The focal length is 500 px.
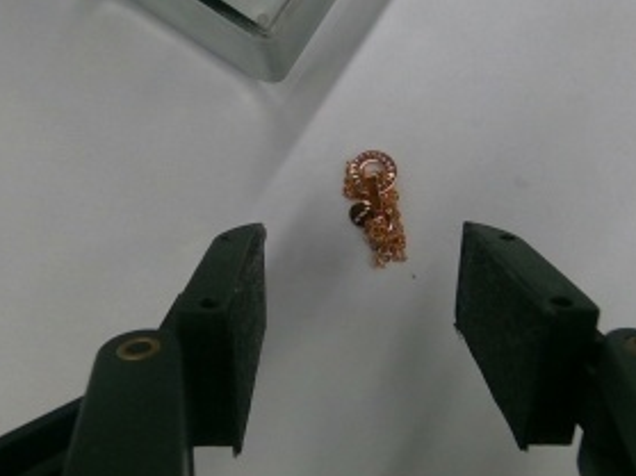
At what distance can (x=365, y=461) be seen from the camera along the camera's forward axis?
5.37 inches

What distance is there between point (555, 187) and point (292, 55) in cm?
7.7

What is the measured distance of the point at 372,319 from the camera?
134mm

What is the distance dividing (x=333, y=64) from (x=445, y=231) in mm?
53

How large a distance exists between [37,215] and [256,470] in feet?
0.299

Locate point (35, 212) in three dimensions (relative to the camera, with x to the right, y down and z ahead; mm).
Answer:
(-76, -7, 131)

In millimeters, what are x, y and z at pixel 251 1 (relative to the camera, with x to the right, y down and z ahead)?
(-17, -62, 128)

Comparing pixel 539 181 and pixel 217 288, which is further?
pixel 539 181

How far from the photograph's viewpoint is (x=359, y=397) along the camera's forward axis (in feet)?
0.444

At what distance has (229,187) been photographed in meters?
0.131

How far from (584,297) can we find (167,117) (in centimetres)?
10.6

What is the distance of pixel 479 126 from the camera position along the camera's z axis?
131 mm

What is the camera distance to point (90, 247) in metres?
0.132

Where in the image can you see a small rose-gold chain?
[377,208]

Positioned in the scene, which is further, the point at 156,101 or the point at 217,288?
the point at 156,101

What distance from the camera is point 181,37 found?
5.07 inches

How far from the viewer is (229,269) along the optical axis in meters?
0.081
